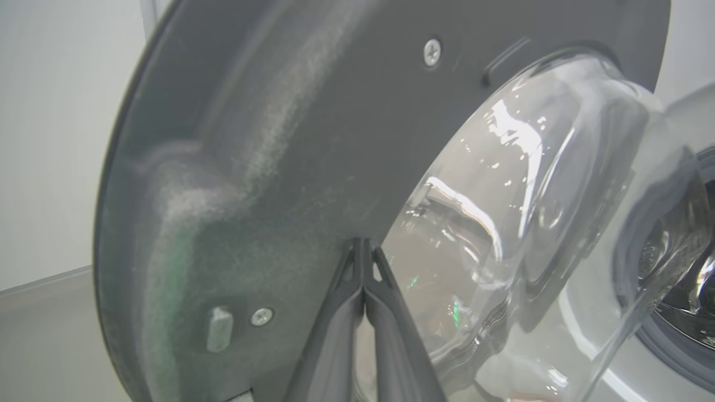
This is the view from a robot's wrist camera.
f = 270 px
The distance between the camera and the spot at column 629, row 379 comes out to 362 millimeters.
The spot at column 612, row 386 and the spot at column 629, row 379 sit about 25 millimeters from each other.
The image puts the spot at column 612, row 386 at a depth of 368 millimeters.
